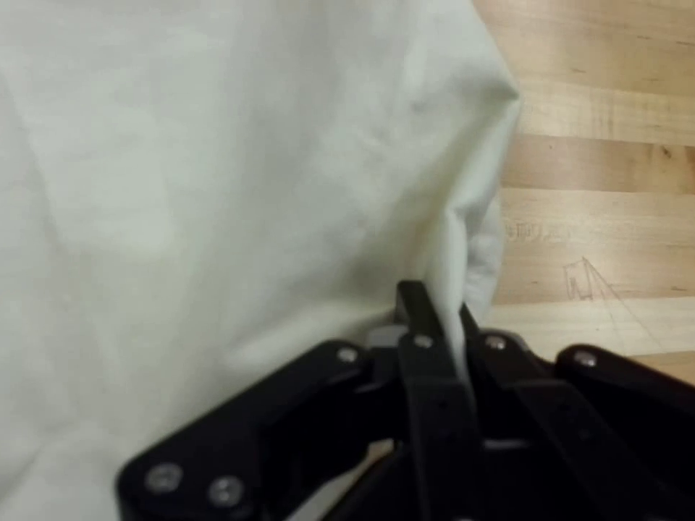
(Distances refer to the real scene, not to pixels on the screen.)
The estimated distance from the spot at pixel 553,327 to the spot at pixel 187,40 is 19.3 centimetres.
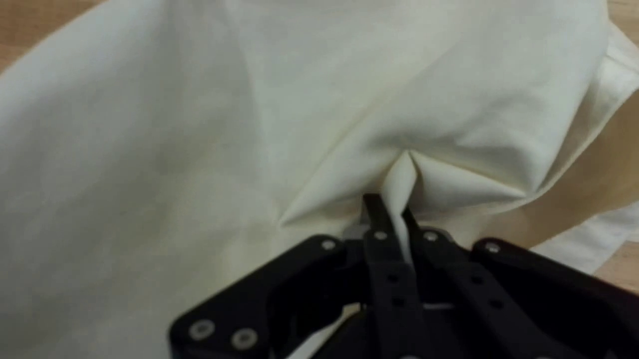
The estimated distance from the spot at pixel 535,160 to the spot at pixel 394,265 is 9.7 centimetres.
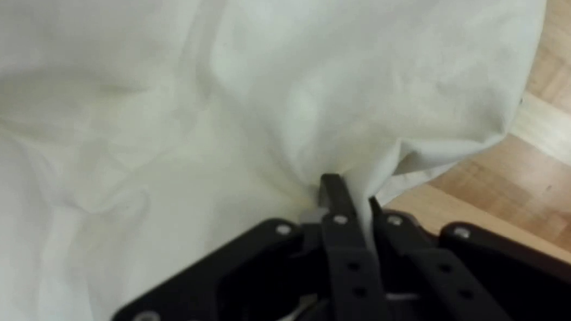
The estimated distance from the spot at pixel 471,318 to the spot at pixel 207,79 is 15.7 centimetres.
